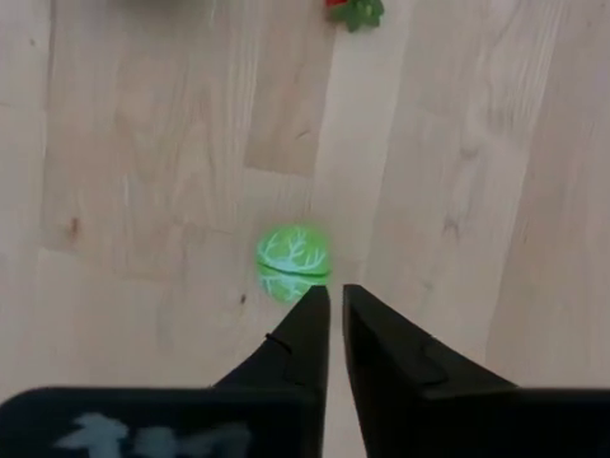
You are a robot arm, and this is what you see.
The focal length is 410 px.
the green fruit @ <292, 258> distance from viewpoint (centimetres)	25
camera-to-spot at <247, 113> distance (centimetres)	28
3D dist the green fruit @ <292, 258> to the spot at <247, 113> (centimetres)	11
